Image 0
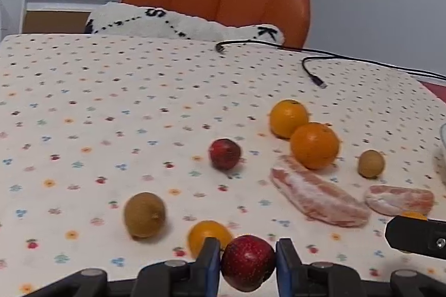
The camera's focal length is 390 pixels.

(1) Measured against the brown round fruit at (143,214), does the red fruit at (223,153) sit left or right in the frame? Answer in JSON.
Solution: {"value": "right"}
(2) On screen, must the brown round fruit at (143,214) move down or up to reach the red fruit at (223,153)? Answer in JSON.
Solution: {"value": "up"}
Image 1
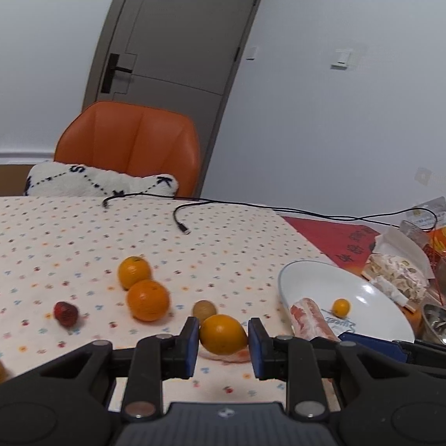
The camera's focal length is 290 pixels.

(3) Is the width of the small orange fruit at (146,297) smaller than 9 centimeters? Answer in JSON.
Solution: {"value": true}
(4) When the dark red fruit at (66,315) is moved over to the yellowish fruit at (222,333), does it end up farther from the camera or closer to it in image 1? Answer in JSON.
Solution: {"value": "closer"}
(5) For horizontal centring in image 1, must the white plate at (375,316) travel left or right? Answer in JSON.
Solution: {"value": "left"}
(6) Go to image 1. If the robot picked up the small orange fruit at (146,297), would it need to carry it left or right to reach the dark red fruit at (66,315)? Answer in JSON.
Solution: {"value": "left"}
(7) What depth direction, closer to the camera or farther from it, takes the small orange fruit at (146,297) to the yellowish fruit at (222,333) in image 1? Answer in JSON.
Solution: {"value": "closer"}
